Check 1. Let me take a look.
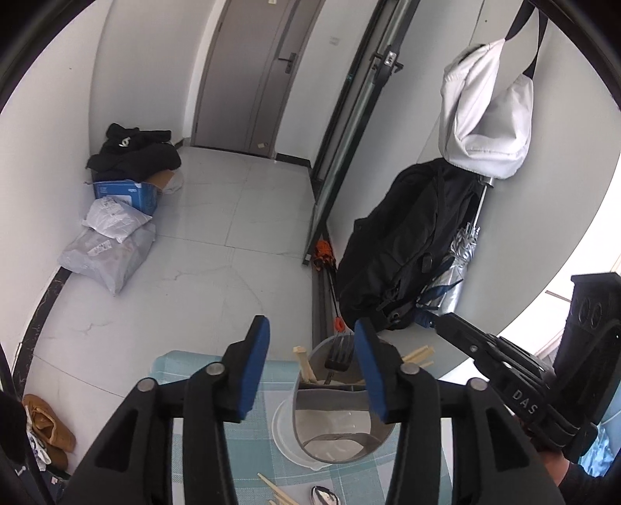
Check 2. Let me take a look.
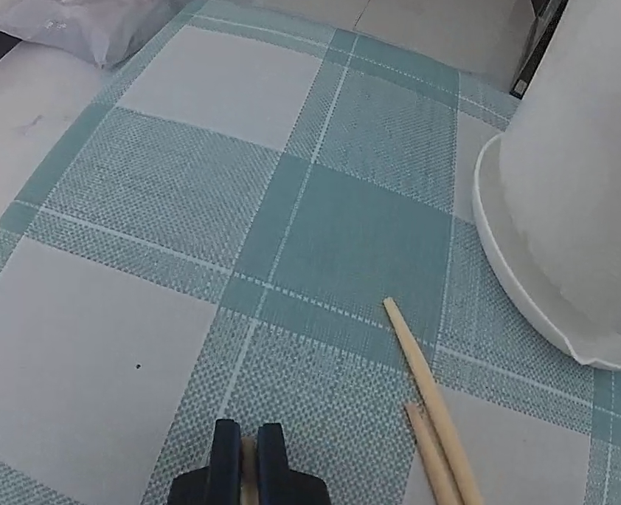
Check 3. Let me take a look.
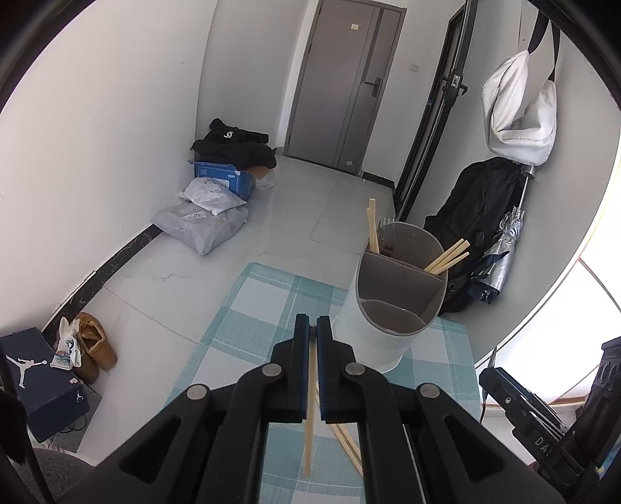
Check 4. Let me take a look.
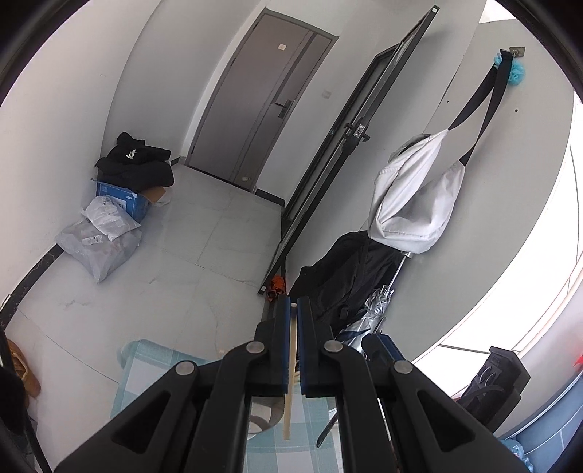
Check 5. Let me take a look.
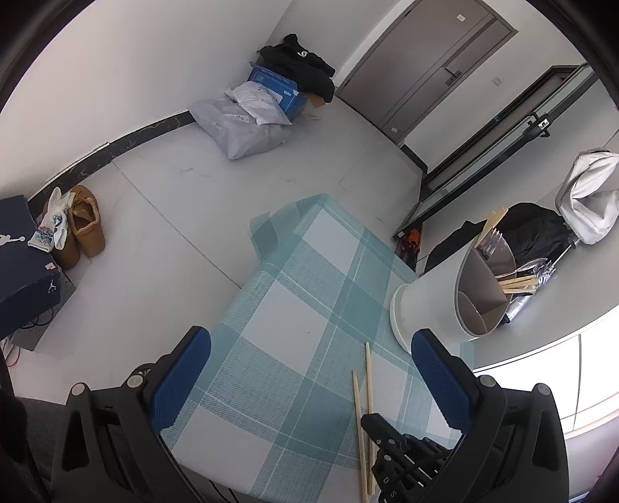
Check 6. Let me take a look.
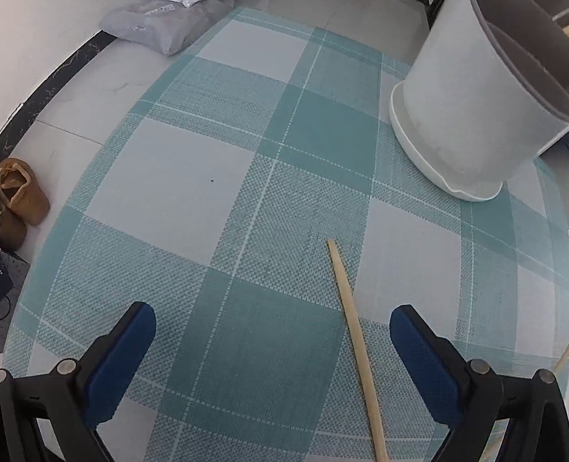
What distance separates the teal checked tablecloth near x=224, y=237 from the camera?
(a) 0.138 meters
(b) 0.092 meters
a
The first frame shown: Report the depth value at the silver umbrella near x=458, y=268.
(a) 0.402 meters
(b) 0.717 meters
a
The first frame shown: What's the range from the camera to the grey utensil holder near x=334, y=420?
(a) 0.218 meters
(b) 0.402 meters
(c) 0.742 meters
a
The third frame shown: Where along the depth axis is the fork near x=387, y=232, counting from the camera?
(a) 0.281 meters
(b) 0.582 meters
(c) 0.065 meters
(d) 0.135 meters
a
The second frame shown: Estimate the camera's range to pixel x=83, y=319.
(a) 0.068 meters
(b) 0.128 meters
b
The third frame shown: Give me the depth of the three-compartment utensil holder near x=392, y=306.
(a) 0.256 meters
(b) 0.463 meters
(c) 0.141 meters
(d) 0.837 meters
a
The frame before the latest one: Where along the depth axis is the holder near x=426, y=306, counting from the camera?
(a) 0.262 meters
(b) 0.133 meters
a
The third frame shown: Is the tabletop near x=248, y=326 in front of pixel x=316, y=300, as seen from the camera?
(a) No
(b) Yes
b
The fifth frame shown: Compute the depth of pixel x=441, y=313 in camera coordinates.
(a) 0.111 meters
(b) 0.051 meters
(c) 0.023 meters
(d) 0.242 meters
d
